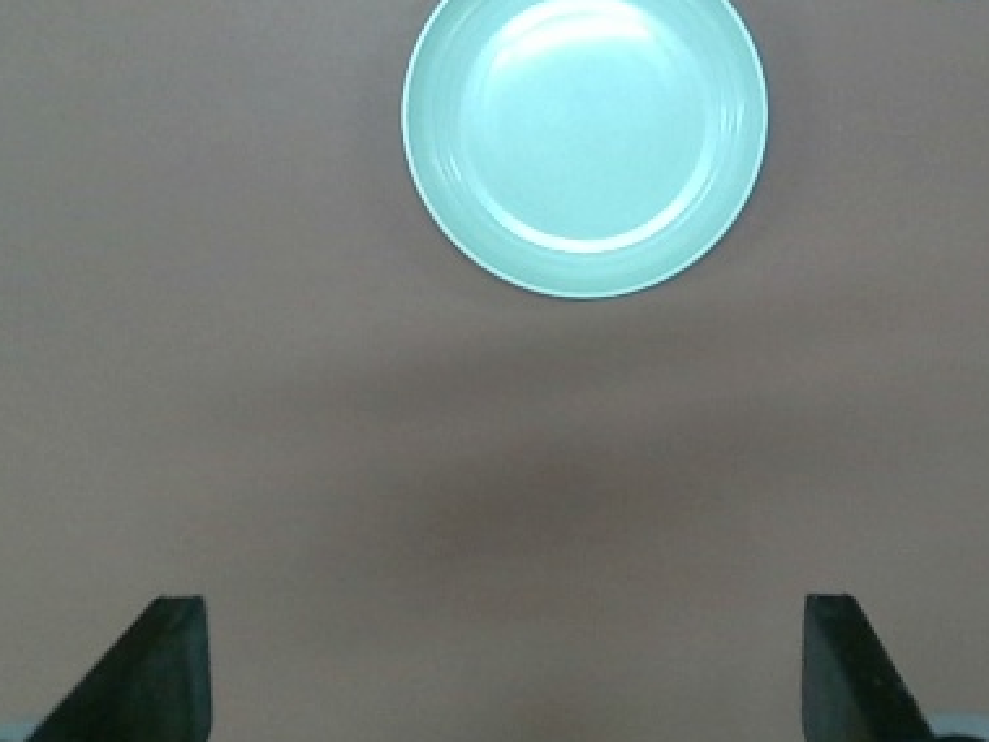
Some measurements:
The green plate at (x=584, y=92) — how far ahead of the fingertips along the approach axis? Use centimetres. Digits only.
40.8

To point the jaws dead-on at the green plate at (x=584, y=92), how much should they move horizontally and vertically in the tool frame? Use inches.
right by 0.6; up by 4.2

